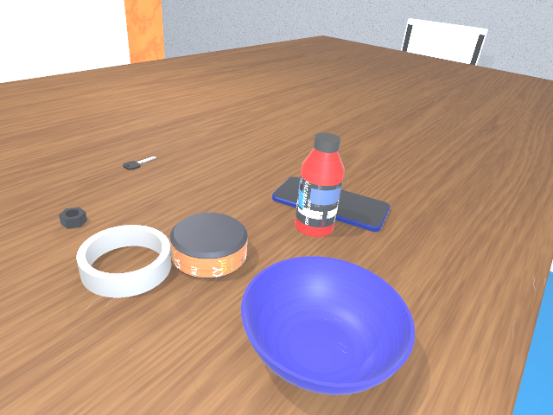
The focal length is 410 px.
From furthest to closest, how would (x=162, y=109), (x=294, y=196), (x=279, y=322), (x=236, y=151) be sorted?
(x=162, y=109) → (x=236, y=151) → (x=294, y=196) → (x=279, y=322)

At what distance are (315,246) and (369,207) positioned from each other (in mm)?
124

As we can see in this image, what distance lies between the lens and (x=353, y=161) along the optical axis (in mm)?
729

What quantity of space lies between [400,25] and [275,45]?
50.83 inches

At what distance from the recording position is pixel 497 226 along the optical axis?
576 millimetres

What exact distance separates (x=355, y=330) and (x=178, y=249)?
0.195 m

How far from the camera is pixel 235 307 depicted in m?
0.404

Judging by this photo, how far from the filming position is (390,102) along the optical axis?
106.9cm

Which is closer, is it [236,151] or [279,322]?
[279,322]

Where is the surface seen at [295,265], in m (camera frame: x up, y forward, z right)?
(-0.057, 0.401, 0.018)

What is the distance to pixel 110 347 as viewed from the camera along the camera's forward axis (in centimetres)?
35.2

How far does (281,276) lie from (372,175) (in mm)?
353

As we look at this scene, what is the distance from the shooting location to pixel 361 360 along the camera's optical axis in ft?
1.168

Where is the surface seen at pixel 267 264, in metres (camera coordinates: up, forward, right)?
(-0.065, 0.465, -0.010)

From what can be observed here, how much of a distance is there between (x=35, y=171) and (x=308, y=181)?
16.25 inches

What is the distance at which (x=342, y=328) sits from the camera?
387mm

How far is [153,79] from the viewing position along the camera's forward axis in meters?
1.068

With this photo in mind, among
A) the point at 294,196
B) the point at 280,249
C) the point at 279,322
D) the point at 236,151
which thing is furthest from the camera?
the point at 236,151

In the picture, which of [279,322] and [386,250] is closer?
[279,322]

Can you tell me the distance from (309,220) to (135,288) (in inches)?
8.61

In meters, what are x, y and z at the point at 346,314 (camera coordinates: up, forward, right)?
(-0.103, 0.395, 0.067)

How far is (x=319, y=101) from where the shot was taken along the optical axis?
102.4 centimetres
